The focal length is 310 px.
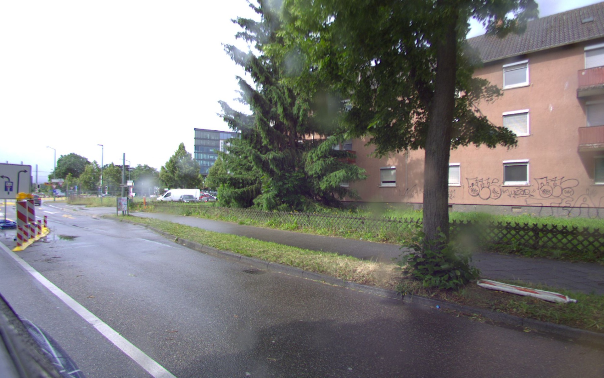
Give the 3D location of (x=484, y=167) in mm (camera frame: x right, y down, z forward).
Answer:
(11304, -1208, 18991)

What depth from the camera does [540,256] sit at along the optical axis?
274 inches

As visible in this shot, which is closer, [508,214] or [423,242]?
[423,242]

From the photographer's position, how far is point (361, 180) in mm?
20190

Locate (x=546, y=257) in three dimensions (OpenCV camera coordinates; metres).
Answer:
(5.47, 1.48, 6.88)

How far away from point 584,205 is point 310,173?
555 inches

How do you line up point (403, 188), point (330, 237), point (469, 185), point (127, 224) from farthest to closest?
point (403, 188) → point (469, 185) → point (127, 224) → point (330, 237)

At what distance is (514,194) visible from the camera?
18.0 m

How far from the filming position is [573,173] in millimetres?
16322

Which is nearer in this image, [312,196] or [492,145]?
[492,145]

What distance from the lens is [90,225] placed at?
52.6 feet

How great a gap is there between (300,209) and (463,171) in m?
10.7

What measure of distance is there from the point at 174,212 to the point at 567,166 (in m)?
23.7

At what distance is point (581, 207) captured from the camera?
1614cm

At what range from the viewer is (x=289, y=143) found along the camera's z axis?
67.3 ft

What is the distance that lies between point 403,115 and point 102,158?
132ft

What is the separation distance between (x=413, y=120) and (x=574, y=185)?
1675 cm

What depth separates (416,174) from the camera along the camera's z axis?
21.7m

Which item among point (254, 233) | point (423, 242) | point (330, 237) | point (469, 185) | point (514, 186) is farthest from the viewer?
point (469, 185)

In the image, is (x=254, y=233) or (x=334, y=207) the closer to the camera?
(x=254, y=233)

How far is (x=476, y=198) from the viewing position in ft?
63.1

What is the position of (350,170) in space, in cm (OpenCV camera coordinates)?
(322, -103, 1910)

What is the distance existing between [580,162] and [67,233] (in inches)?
945
